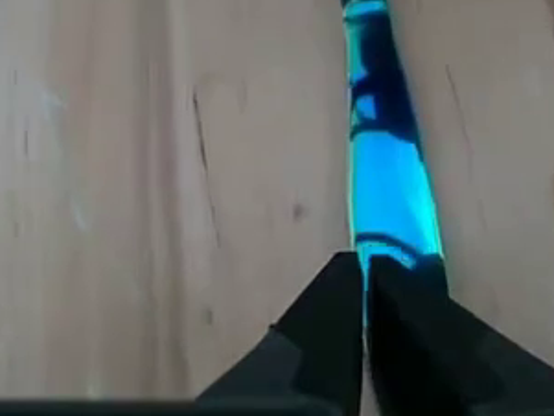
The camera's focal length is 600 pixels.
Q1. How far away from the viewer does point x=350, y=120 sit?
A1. 133 millimetres.

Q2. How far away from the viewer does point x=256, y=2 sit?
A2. 150 millimetres.

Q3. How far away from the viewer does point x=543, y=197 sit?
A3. 123 millimetres.

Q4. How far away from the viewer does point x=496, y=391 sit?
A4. 60 millimetres.

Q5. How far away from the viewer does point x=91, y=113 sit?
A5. 157 millimetres.

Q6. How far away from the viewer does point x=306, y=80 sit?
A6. 142 millimetres.

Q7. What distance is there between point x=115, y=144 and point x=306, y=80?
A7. 51 millimetres.

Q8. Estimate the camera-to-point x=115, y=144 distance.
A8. 153 millimetres.

